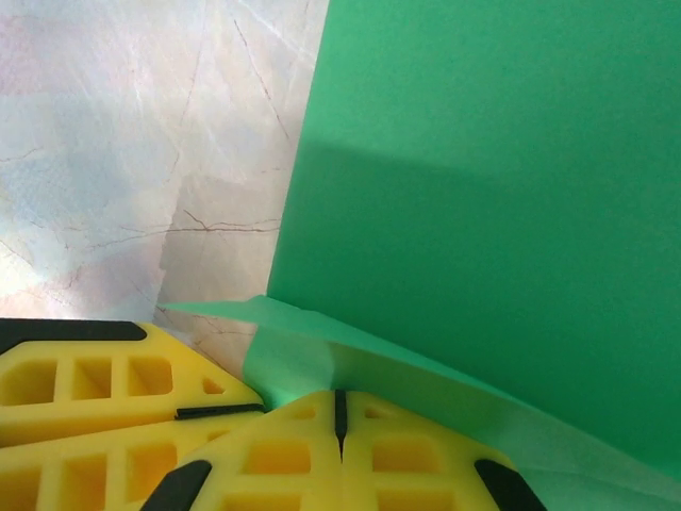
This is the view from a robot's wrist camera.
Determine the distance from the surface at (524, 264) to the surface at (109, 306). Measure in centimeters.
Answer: 13.4 cm.
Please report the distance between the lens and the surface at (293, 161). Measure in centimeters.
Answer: 7.7 cm.
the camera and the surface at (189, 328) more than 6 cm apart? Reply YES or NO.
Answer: YES.
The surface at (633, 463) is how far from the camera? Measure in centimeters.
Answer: 6.3 cm.
